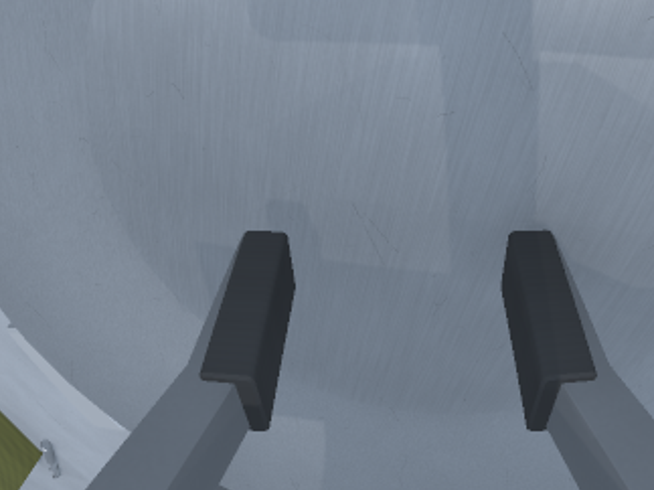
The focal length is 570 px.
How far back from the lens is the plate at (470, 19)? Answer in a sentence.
It's 7.6 cm away.
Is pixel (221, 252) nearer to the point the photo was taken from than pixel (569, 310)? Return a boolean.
False
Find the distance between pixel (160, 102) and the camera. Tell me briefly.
Approximately 10.5 cm.
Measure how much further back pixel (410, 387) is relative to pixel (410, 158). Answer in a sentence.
My estimate is 4.3 cm.
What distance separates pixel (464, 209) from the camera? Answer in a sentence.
It's about 9.9 cm away.
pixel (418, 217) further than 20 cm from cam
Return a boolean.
False
